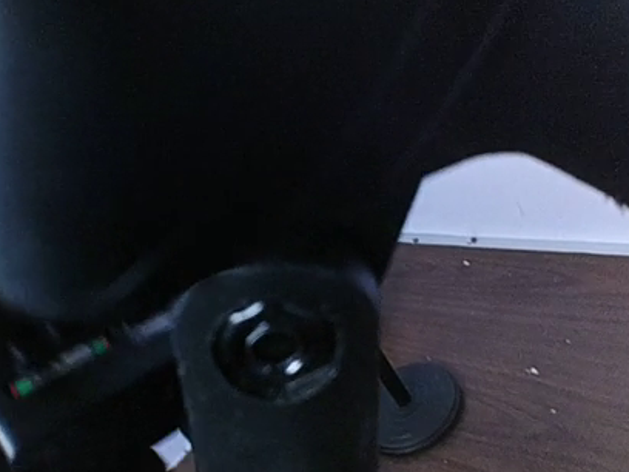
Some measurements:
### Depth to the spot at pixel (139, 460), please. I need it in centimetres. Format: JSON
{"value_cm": 14.2}

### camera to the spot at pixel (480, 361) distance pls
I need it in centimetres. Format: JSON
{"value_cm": 52.4}

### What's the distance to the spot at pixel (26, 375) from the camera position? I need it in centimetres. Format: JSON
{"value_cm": 11.3}

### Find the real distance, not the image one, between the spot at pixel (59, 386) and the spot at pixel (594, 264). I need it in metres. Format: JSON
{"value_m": 0.578}

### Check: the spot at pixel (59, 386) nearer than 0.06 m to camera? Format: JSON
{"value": false}

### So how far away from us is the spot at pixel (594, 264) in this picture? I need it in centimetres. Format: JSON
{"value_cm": 54.4}

